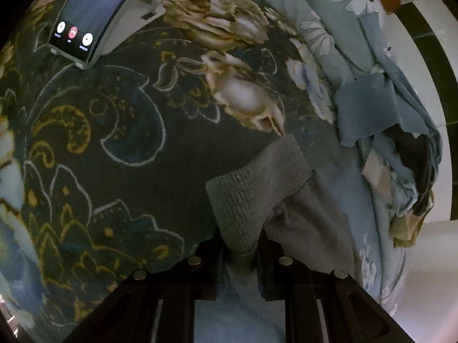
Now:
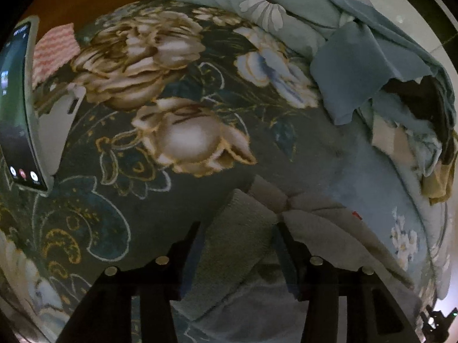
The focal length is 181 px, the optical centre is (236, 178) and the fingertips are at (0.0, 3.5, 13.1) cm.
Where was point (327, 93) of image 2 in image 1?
[343, 117]
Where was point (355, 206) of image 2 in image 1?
[344, 211]
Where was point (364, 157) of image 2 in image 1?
[353, 178]
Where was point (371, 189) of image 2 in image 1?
[353, 206]
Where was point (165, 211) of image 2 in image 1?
[208, 139]
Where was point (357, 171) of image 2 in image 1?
[346, 186]
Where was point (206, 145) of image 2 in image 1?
[254, 106]
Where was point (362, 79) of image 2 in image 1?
[372, 118]
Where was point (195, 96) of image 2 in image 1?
[254, 68]
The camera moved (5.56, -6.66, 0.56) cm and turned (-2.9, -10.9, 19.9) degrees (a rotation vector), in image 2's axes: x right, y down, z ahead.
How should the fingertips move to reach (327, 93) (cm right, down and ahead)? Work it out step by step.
Same point in image 1: (343, 117)
Lens distortion: too large to triangulate
Estimated depth ≈ 23.5 cm
Right of the camera ≈ 14.3 cm
Down from the camera ≈ -13.3 cm
From the fingertips = (right, down, depth) - fingertips = (14.3, -13.3, 23.5) - (0.0, 3.5, 13.1) = (14.3, -16.8, 10.4) cm
Would the fingertips close on that exact spot? no
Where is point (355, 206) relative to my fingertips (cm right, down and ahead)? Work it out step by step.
Same point in image 1: (344, 211)
Lens distortion: too large to triangulate
Estimated depth ≈ 22.2 cm
Right of the camera ≈ 17.3 cm
Down from the camera ≈ 4.2 cm
From the fingertips = (right, down, depth) - fingertips = (17.3, 4.2, 22.2) - (0.0, 3.5, 13.1) = (17.3, 0.7, 9.1) cm
Would the fingertips close on that exact spot? no
